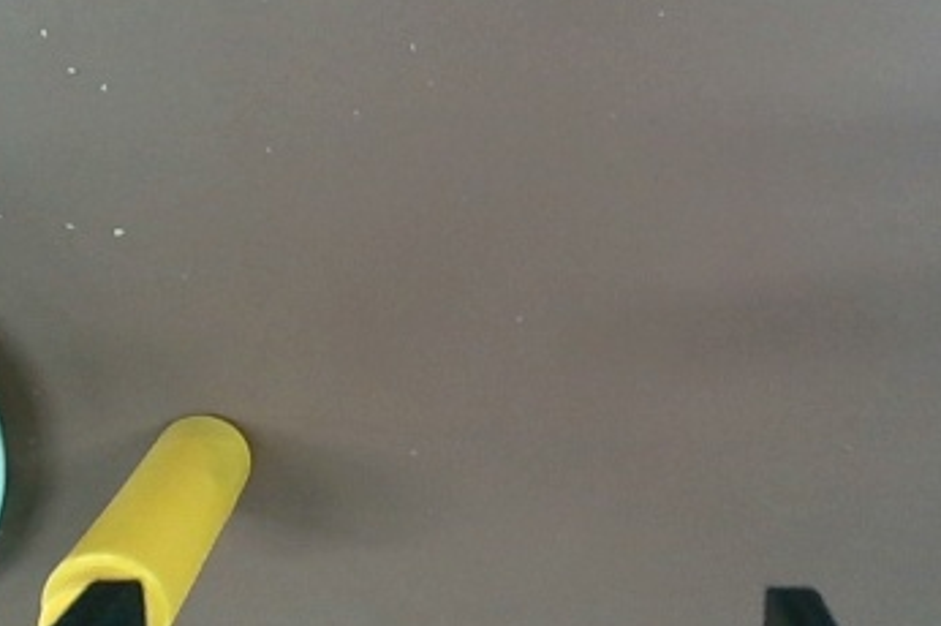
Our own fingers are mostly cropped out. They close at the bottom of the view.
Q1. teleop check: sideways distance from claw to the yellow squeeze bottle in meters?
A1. 0.136 to the left

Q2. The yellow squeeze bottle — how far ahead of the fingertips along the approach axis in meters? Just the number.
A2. 0.241

